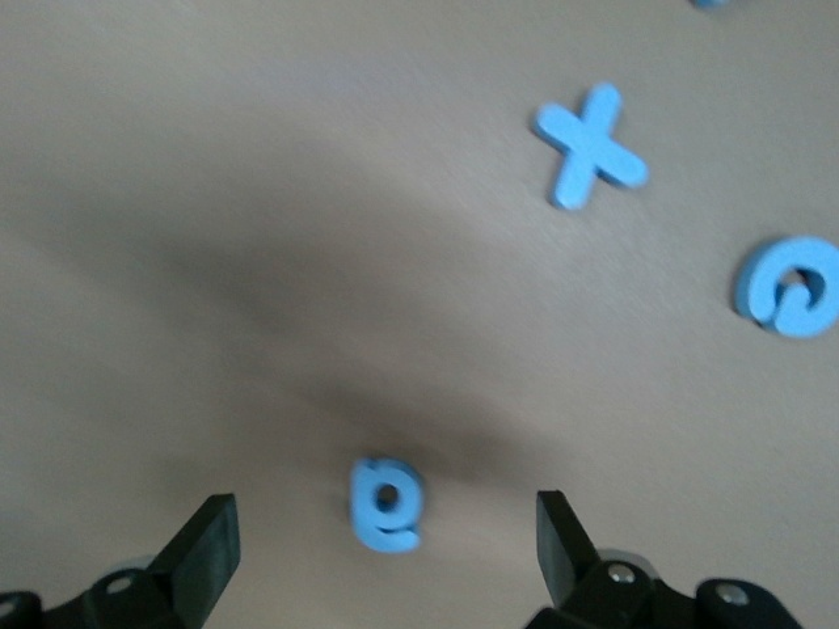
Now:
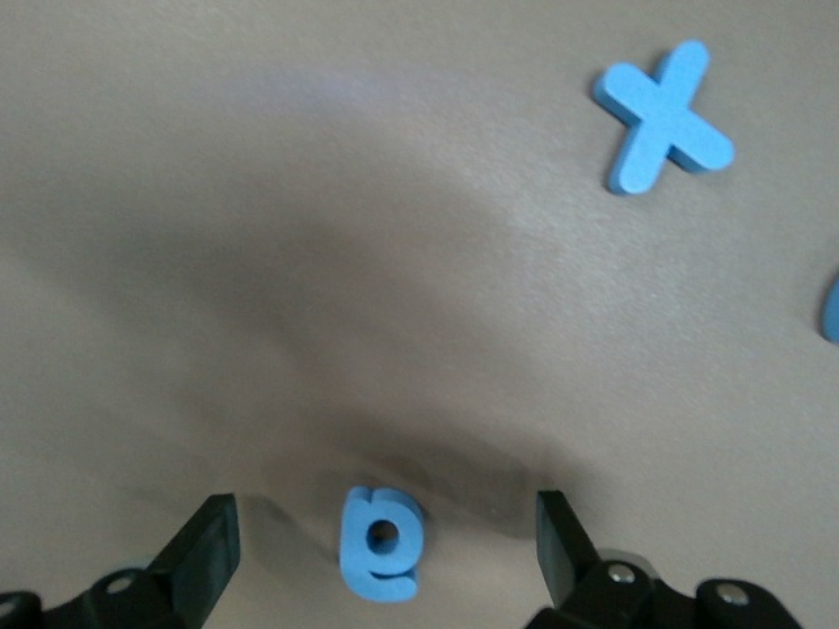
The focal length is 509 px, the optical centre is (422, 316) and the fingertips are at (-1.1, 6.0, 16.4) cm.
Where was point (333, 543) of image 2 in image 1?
[345, 505]
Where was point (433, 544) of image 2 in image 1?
[430, 503]
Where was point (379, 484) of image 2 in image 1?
[382, 455]
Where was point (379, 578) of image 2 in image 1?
[385, 532]
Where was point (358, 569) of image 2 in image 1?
[366, 524]
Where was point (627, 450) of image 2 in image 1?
[585, 418]
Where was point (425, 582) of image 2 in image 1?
[425, 535]
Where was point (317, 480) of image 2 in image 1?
[328, 448]
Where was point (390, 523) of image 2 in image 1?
[393, 487]
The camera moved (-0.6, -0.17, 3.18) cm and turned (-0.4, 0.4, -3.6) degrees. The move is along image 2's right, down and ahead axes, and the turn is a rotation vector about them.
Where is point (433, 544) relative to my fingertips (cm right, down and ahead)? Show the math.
Same point in image 1: (430, 503)
Lens distortion: small
Without the rotation = (430, 503) rotated by (0.4, -0.4, 3.6) degrees = (415, 499)
Shift in y = 499 - 544 = -45 px
Pixels from centre = 499 - 316 = 183 px
Depth = (focal length * move down - pixels from centre * move ahead) / shift = (509 * (-0.17) - 183 * 3.18) / (-45) = (-86.53 - 581.94) / (-45) = -668.47 / (-45) = 14.9 cm
Right of the camera = (x - centre x) * depth / focal length = (433 - 422) * 14.9 / 509 = 0.3 cm
Down from the camera = (y - centre y) * depth / focal length = (544 - 316) * 14.9 / 509 = 6.7 cm
Offset = (right, down, depth) - fingertips = (0.3, 6.7, 14.9) - (-1.1, 6.0, 16.4) = (1.4, 0.7, -1.5) cm
Would closing now pinch that exact spot? yes
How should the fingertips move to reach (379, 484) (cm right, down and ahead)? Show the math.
Same point in image 1: (382, 455)
Lens distortion: small
Without the rotation = (382, 455) rotated by (0.4, -0.4, 3.6) degrees = (370, 448)
Shift in y = 448 - 484 = -36 px
Pixels from centre = 448 - 316 = 132 px
Depth = (focal length * move down - pixels from centre * move ahead) / shift = (509 * (-0.17) - 132 * 3.18) / (-36) = (-86.53 - 419.76) / (-36) = -506.29 / (-36) = 14.1 cm
Right of the camera = (x - centre x) * depth / focal length = (379 - 422) * 14.1 / 509 = -1.2 cm
Down from the camera = (y - centre y) * depth / focal length = (484 - 316) * 14.1 / 509 = 4.7 cm
Offset = (right, down, depth) - fingertips = (-1.2, 4.7, 14.1) - (-1.1, 6.0, 16.4) = (-0.1, -1.3, -2.3) cm
Would closing now pinch that exact spot? maybe
